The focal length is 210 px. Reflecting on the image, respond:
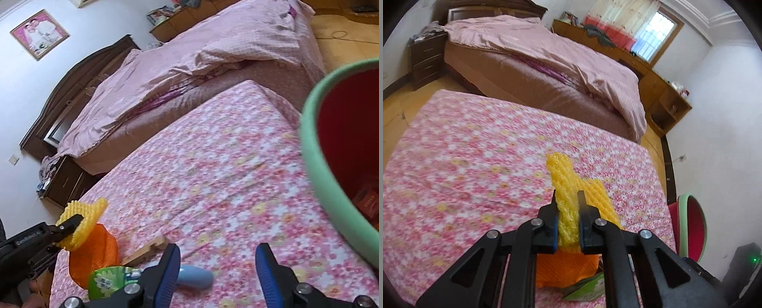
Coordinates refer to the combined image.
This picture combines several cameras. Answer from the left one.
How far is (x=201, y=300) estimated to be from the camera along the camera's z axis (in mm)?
148

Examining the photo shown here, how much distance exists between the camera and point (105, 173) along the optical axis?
1715 mm

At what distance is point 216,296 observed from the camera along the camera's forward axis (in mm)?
142

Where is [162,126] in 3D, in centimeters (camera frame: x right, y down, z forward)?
(-12.5, -12.7, 96.7)

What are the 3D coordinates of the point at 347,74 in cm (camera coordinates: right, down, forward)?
(16.6, -9.9, 17.6)

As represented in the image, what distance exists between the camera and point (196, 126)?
0.34 m

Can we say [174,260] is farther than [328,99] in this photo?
No

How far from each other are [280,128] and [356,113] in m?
0.11

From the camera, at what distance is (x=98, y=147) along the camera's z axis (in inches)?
54.10

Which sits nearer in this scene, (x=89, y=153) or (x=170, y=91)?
(x=170, y=91)

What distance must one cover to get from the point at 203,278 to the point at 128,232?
15.7 cm

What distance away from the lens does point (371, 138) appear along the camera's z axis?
0.721 feet

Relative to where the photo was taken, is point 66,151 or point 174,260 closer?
point 174,260

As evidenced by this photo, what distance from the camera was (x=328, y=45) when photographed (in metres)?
1.31

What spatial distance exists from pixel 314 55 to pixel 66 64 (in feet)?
8.24

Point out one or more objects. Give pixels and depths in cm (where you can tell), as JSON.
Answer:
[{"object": "orange foam net", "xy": [94, 259]}, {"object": "green packet", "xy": [108, 280], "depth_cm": 19.4}, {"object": "yellow foam net", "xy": [86, 216]}]

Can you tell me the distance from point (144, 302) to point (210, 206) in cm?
15.2

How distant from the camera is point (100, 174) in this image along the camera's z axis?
1.77m
